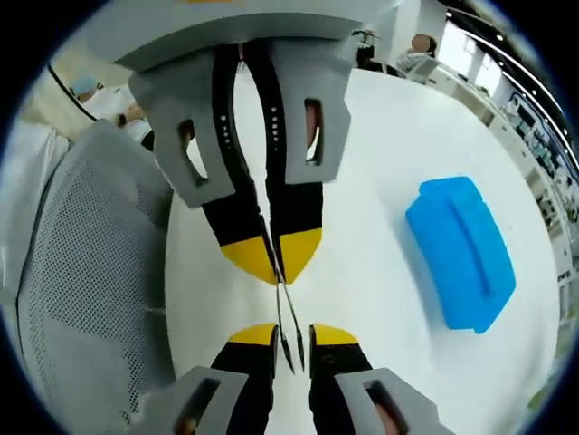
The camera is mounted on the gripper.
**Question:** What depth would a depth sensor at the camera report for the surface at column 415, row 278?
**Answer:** 17cm

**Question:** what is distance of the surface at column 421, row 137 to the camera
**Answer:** 28cm

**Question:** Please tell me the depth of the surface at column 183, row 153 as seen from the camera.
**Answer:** 6cm

